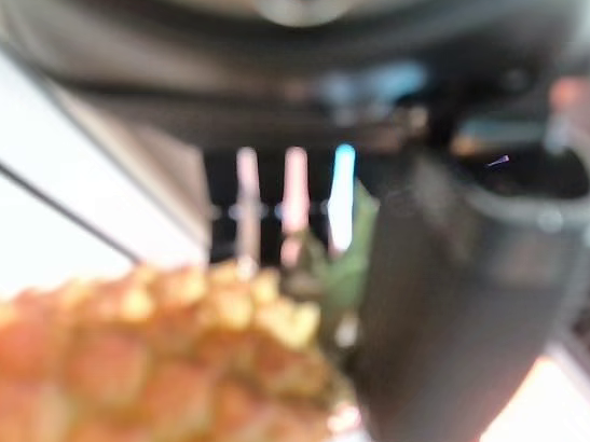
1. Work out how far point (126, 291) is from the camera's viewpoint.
The camera sees point (126, 291) at a depth of 3.3 inches.
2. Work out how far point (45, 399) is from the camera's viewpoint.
The camera sees point (45, 399) at a depth of 2.3 inches.
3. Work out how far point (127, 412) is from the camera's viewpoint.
The camera sees point (127, 412) at a depth of 2.5 inches.
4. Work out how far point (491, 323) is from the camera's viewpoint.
The camera sees point (491, 323) at a depth of 2.1 inches.
